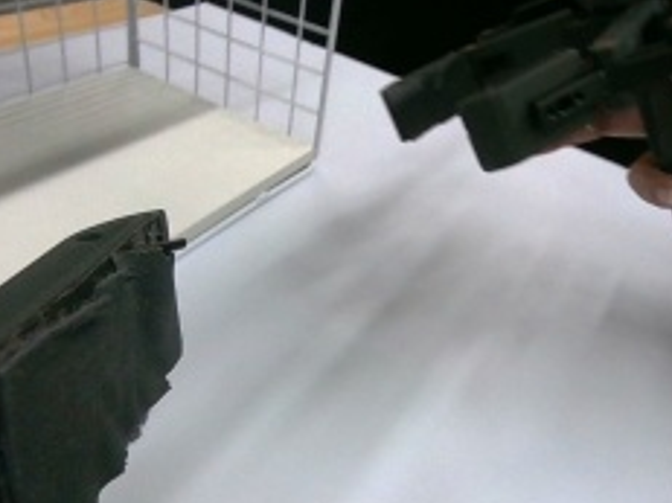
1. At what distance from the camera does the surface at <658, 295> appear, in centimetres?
35.6cm.
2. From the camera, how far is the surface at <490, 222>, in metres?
It's about 0.390m away.
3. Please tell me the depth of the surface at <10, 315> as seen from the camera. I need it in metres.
Close to 0.068m.
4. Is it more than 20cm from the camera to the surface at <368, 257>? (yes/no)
yes
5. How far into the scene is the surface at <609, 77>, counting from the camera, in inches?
7.5in from the camera.
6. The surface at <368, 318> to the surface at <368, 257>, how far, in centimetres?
Somewhere around 4.6cm.
